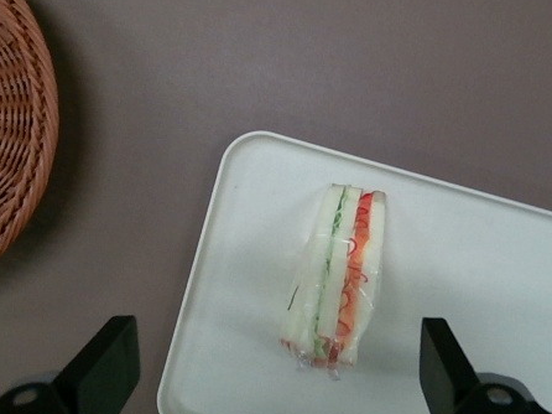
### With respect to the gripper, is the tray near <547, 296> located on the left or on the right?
Right.

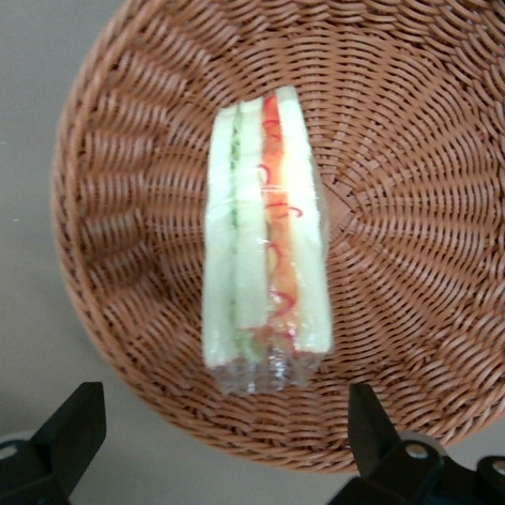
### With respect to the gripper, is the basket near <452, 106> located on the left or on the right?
Right.

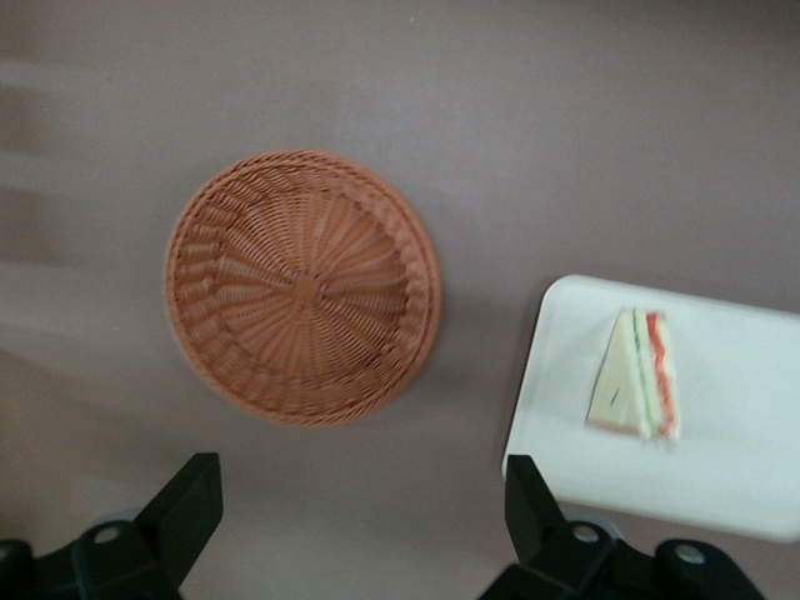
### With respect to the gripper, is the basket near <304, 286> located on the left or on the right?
Left.

